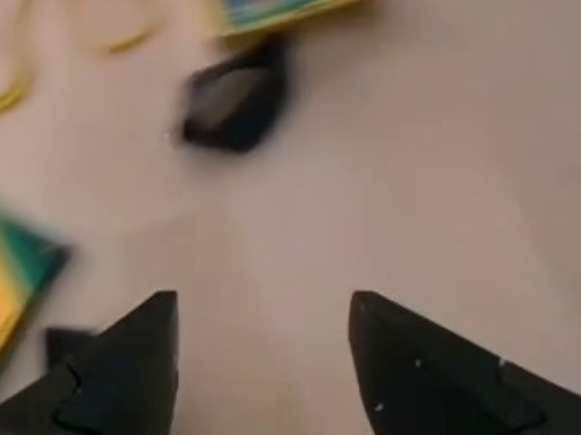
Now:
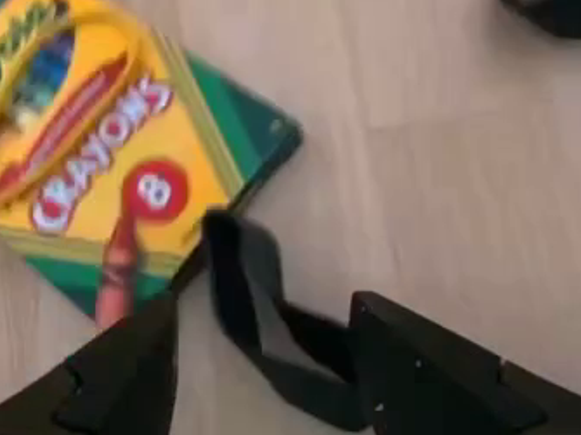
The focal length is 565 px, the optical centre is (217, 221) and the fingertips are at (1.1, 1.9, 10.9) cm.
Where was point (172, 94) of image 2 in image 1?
out of view
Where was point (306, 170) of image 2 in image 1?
[76, 274]
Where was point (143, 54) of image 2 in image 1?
out of view
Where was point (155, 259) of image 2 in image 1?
out of view
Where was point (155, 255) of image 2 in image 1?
out of view
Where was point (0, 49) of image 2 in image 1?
out of view
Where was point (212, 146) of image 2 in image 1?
[7, 270]
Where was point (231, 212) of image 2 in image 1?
[28, 313]
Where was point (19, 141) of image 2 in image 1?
out of view
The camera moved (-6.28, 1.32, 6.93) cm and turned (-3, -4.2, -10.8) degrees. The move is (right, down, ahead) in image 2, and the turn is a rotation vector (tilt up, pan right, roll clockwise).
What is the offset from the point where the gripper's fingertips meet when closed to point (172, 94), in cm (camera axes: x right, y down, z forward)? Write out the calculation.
Same point in image 1: out of view, so can't triangulate
Estimated depth ≈ 15.2 cm
Right of the camera = (x - centre x) · depth / focal length = (172 - 217) · 15.2 / 565 = -1.2 cm
Down from the camera = (y - centre y) · depth / focal length = (94 - 221) · 15.2 / 565 = -3.4 cm
From the fingertips = (right, down, depth) - fingertips = (-1.2, -3.4, 15.2) - (1.1, 1.9, 10.9) = (-2.3, -5.3, 4.3) cm
Is that point where the fingertips would close? no
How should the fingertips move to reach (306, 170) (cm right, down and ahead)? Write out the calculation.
Same point in image 1: (76, 274)
Lens distortion: small
Corrected for the turn = (76, 274) rotated by (3, 4.2, 10.8) degrees = (115, 221)
Disparity in x = 115 - 306 = -191 px
Pixels from centre = 115 - 217 = -102 px
Depth = (focal length · move right - pixels from centre · move ahead) / disparity = (565 · (-6.28) - (-102) · 6.93) / (-191) = (-3548.2 - (-706.86)) / (-191) = -2841.34 / (-191) = 14.9 cm
Right of the camera = (x - centre x) · depth / focal length = (306 - 217) · 14.9 / 565 = 2.3 cm
Down from the camera = (y - centre y) · depth / focal length = (170 - 221) · 14.9 / 565 = -1.3 cm
From the fingertips = (right, down, depth) - fingertips = (2.3, -1.3, 14.9) - (1.1, 1.9, 10.9) = (1.2, -3.2, 4.0) cm
Is that point where the fingertips would close? no
